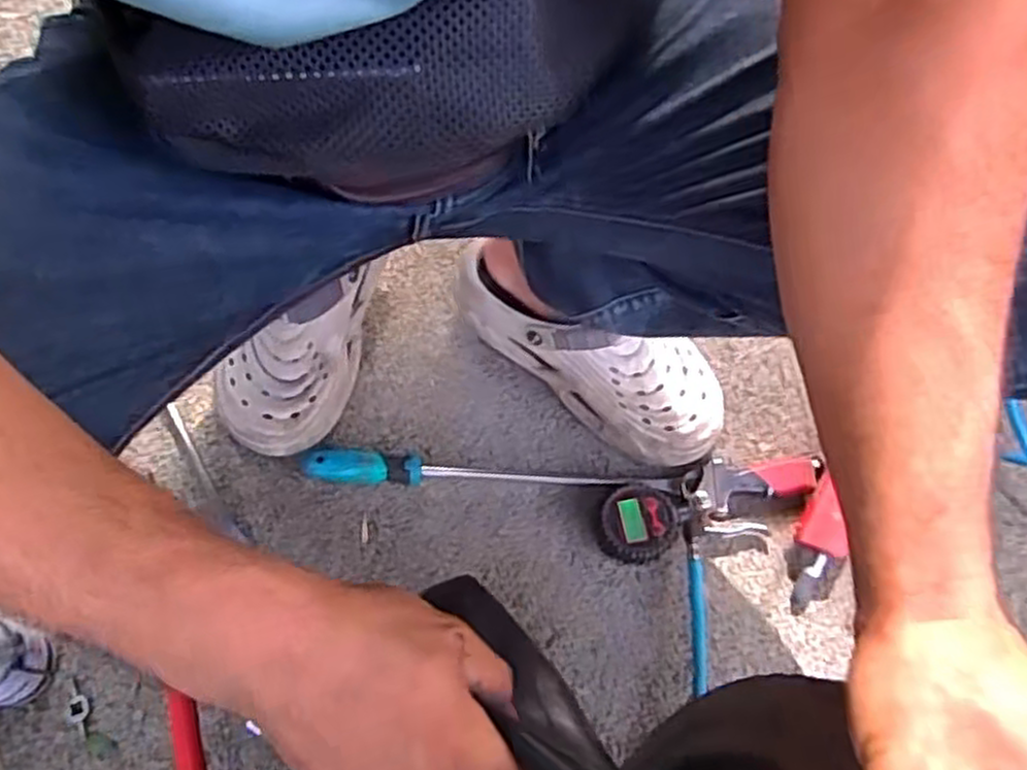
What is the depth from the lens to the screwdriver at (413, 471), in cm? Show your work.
Opposite edges: (303, 474), (681, 476)
Physical span parallel to the image plane ≈ 34.4 cm
Span in pixels = sqrt((681 - 303)^2 + (476 - 474)^2) = 378 px
Focal length ≈ 780 px
Distance = focal length * physical span / span in pixels = 780 * 34.4 / 378 = 71.0 cm
